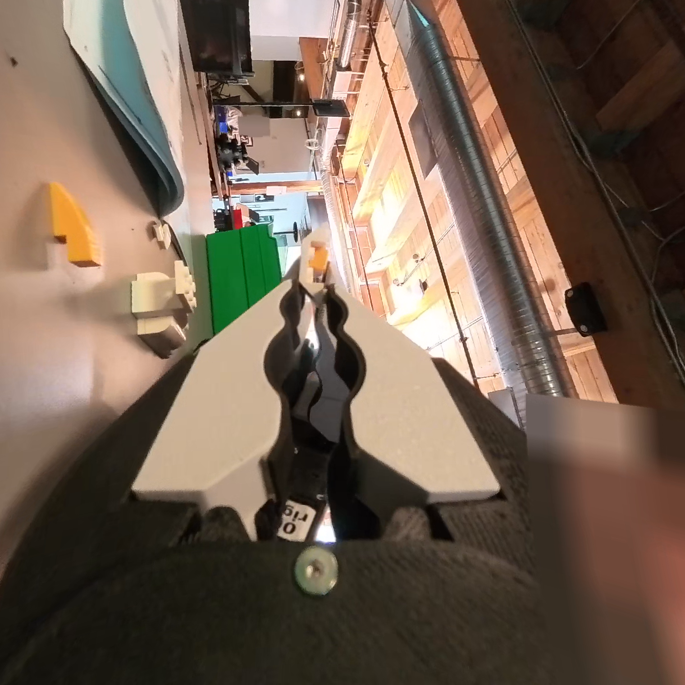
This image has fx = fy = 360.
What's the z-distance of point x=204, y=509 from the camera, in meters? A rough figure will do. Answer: Estimated at 0.06 m.
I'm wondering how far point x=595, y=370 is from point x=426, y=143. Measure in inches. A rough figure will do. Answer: Around 95 in.
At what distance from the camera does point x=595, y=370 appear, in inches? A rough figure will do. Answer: I'd say 118 in.
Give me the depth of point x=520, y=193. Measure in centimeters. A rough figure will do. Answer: The depth is 301 cm.
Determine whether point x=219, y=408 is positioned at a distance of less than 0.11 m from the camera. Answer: yes
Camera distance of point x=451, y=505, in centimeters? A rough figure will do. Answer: Maybe 7 cm.
